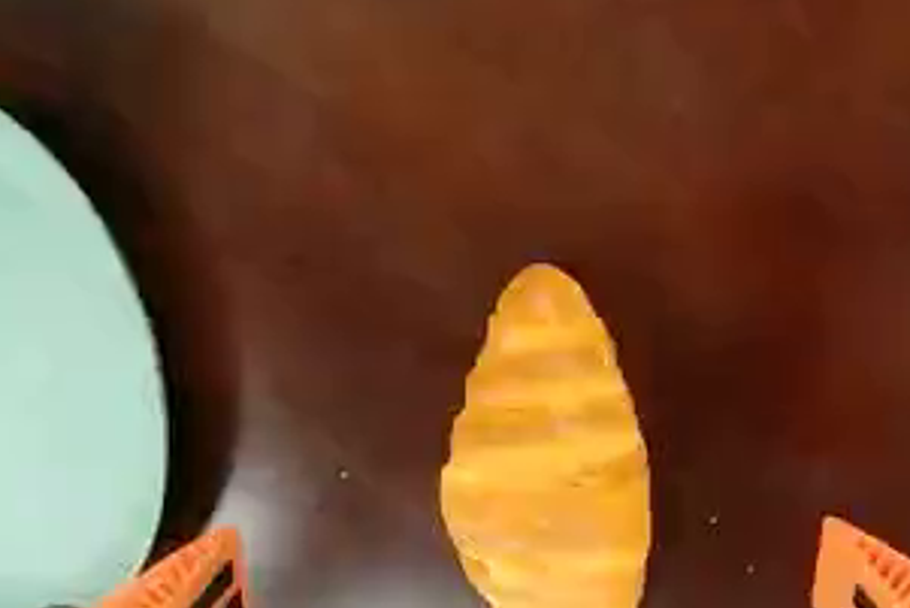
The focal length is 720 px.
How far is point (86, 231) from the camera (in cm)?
27.3
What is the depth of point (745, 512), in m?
0.232
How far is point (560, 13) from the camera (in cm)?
21.5
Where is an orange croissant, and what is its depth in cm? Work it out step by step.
Pixel: (545, 479)
Endpoints: (442, 482), (648, 482)
Apparent size = 648 − 442 = 206 px
Real size ≈ 6.2 cm
Distance = focal length × real size ÷ apparent size = 720 × 6.2 ÷ 206 = 21.7 cm
